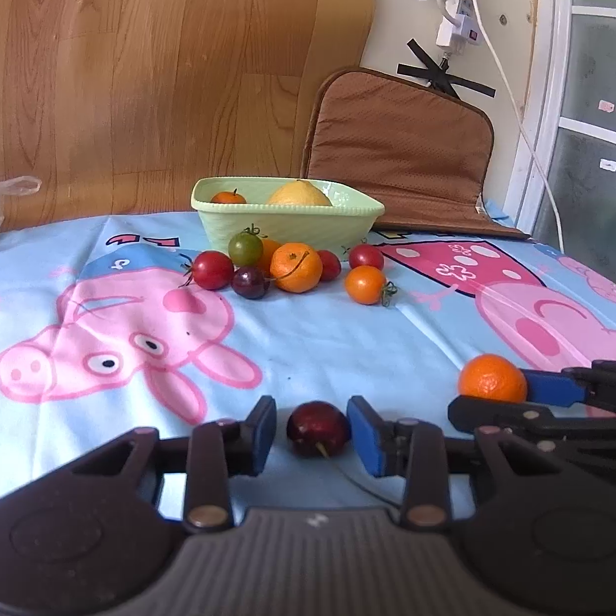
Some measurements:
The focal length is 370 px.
**Question:** In a mirror-image copy of this photo, is the green tomato near <245, 247> to the left or right of the red cherry tomato near <364, 254>?
A: right B: left
**Answer:** A

**Question:** Scanning upward from the bottom edge of the image, which of the red cherry tomato near <364, 254> or the dark red round cherry near <314, 423> do you hit last?
A: the dark red round cherry B: the red cherry tomato
**Answer:** B

**Question:** If the green tomato near <245, 247> tows the red cherry tomato near <364, 254> behind it, which way is the pair heading in the image, left or right?
A: right B: left
**Answer:** B

**Question:** After a quarter turn clockwise of the image, which of the dark red round cherry near <314, 423> or the green tomato near <245, 247> lies closer to the left edge?
A: the dark red round cherry B: the green tomato
**Answer:** A

**Question:** If the arm drove the camera straight at either of the dark red round cherry near <314, 423> or the red cherry tomato near <364, 254> at the same speed, which would leave less time to stop before impact?
A: the red cherry tomato B: the dark red round cherry
**Answer:** B

